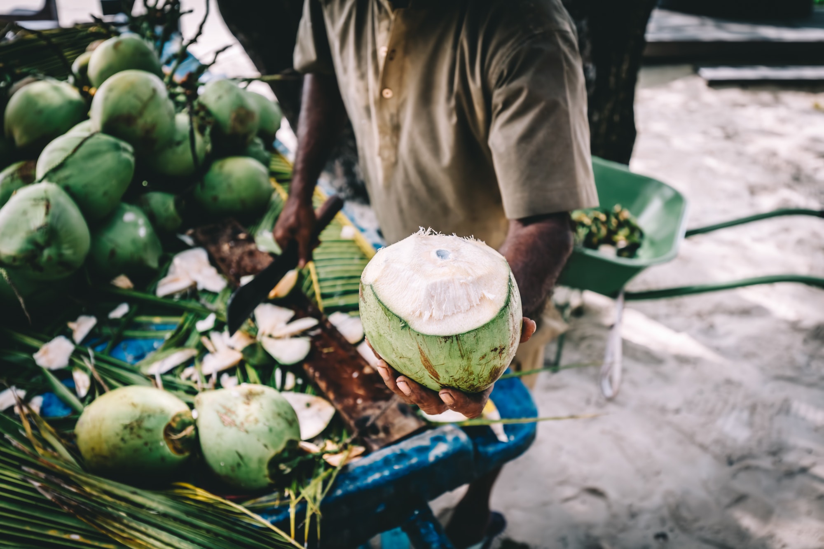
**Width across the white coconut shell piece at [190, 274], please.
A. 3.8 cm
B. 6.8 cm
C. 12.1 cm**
B.

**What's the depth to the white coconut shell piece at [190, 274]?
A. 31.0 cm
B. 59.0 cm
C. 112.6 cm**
C.

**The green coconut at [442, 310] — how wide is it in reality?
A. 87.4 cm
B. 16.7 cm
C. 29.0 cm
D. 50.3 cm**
B.

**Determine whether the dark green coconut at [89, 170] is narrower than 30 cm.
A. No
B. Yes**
B.

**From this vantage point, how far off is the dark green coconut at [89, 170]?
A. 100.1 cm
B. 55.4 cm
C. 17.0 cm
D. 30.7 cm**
A.

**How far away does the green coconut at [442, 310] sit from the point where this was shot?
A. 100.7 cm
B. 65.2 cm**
B.

